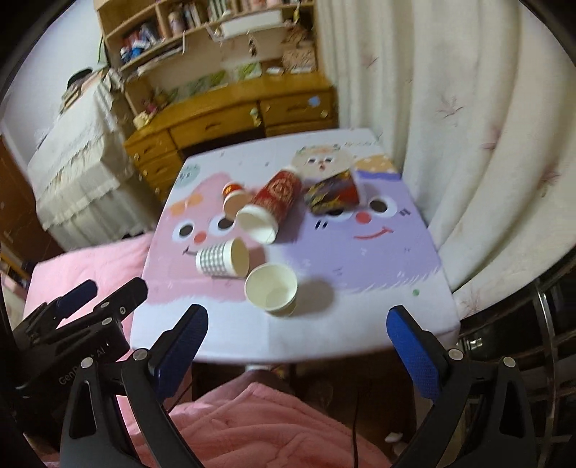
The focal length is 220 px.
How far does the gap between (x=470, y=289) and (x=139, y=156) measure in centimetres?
173.5

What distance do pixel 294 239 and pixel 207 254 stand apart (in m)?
0.190

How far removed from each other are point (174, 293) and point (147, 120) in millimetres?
1402

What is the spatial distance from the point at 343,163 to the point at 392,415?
1.141 metres

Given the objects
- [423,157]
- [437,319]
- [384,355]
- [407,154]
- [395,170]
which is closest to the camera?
[437,319]

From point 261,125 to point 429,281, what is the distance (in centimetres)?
113.9

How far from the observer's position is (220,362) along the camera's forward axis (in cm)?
36.5

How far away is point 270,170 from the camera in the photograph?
2.123 feet

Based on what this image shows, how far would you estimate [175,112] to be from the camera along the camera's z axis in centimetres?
113.0

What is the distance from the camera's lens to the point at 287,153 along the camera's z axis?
2.268 ft

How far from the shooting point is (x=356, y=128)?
0.750 metres

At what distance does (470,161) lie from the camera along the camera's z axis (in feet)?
0.847

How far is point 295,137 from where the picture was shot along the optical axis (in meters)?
0.752

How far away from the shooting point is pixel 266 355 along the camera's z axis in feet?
1.177

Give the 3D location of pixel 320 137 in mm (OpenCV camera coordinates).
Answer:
(91, -396, 728)

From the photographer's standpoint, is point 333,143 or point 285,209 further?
point 333,143

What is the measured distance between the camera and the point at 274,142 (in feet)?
2.467

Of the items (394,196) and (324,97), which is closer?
(394,196)

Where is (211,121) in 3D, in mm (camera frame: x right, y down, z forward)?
(-478, -708, 1039)

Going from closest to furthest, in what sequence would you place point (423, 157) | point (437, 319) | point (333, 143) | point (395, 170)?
1. point (437, 319)
2. point (423, 157)
3. point (395, 170)
4. point (333, 143)

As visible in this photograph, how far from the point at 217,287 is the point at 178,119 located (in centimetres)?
111.6

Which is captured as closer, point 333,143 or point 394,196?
point 394,196

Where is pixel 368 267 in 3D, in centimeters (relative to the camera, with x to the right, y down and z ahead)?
(14.6, 4.1, 42.8)
